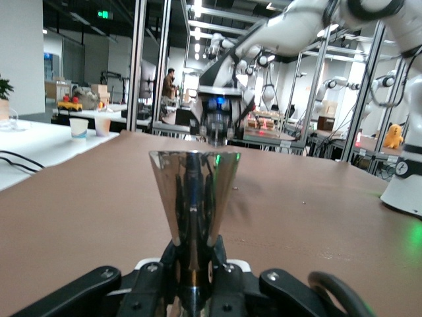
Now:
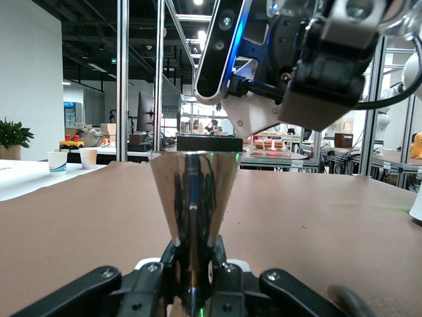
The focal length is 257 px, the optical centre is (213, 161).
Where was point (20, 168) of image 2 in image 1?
[37, 130]
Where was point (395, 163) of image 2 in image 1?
[369, 151]
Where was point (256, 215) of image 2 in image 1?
[267, 191]
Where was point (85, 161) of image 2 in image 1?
[99, 128]
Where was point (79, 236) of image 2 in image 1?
[141, 200]
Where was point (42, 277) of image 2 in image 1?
[136, 228]
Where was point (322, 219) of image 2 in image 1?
[317, 198]
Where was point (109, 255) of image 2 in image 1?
hidden
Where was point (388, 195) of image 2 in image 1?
[365, 181]
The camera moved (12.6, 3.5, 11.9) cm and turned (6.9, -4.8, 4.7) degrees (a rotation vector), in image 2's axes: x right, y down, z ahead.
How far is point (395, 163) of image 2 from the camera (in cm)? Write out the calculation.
Match in image 1: (369, 151)
Lens distortion: small
Without the rotation = (369, 151) rotated by (-6.9, 4.8, -4.7) degrees = (400, 168)
Disparity in x = 400 − 395 = 5 px, too small to triangulate
Estimated depth ≈ 194.8 cm
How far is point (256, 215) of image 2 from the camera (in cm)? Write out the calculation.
Match in image 1: (267, 191)
Lens distortion: small
Without the rotation = (267, 191) rotated by (-6.9, 4.8, -4.7) degrees = (295, 218)
Disparity in x = 295 − 256 = 39 px
Pixels from centre = 295 − 213 = 82 px
Depth = (focal length × move right − pixels from centre × move ahead) ÷ disparity = (257 × 12.6 − 82 × 11.9) ÷ 39 = (3238.2 − 975.8) ÷ 39 = 2262.4 ÷ 39 = 58.0 cm
